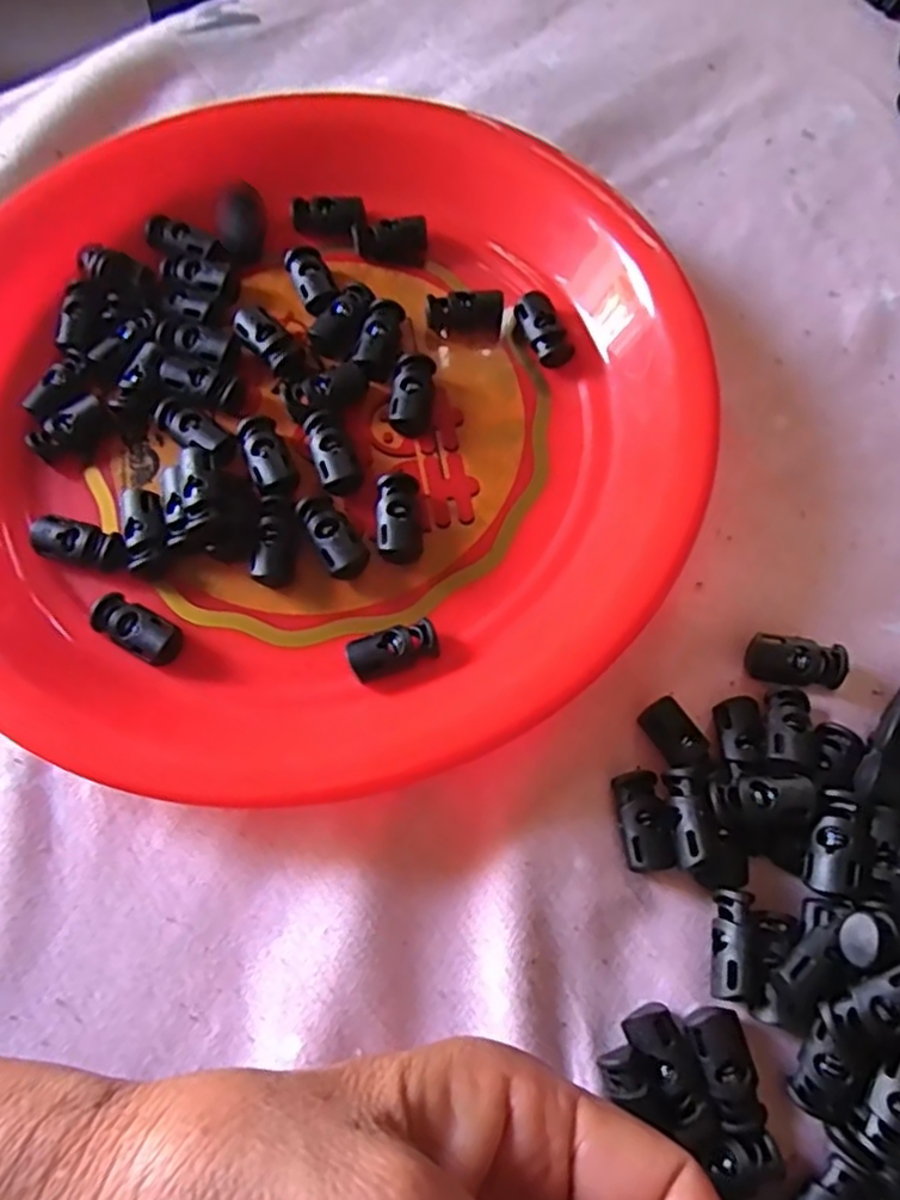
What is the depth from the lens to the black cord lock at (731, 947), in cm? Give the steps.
Edges: (734, 890), (733, 1004)
Real size parallel to the image plane ≈ 3.0 cm
Apparent size = √((734 − 733)² + (1004 − 890)²) = 114 px
Focal length ≈ 760 px
Depth = focal length × real size / apparent size = 760 × 3.0 / 114 = 20.0 cm
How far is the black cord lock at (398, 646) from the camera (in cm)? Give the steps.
Edges: (349, 665), (437, 636)
Real size parallel to the image plane ≈ 2.8 cm
Apparent size = √((437 − 349)² + (665 − 636)²) = 93 px
Depth = focal length × real size / apparent size = 760 × 2.8 / 93 = 22.9 cm
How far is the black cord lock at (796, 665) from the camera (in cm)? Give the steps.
Edges: (743, 656), (849, 669)
Real size parallel to the image plane ≈ 3.2 cm
Apparent size = √((849 − 743)² + (669 − 656)²) = 107 px
Depth = focal length × real size / apparent size = 760 × 3.2 / 107 = 22.7 cm
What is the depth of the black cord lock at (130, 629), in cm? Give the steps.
Edges: (94, 605), (178, 653)
Real size parallel to the image plane ≈ 3.0 cm
Apparent size = √((178 − 94)² + (653 − 605)²) = 97 px
Depth = focal length × real size / apparent size = 760 × 3.0 / 97 = 23.5 cm
